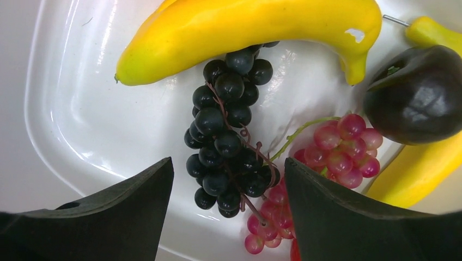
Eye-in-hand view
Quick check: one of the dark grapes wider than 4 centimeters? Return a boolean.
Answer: False
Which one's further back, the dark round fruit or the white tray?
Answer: white tray
